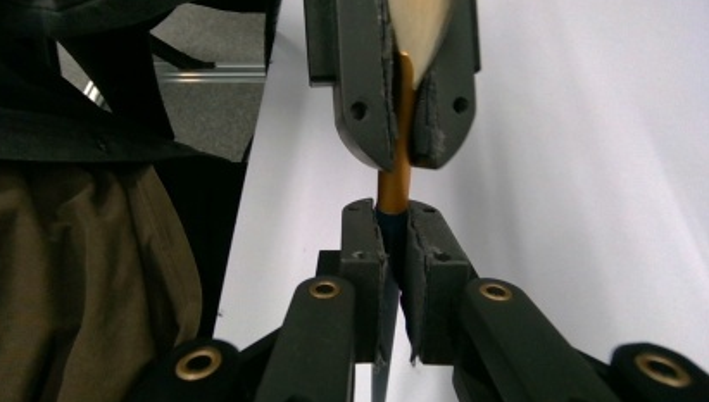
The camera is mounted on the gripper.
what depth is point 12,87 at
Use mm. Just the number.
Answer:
305
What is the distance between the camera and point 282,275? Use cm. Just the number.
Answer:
21.5
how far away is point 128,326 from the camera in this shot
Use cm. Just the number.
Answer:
27.7
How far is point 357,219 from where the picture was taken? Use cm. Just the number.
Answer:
9.3
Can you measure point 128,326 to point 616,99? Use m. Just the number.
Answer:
0.395
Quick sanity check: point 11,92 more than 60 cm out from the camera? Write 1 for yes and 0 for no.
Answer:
0
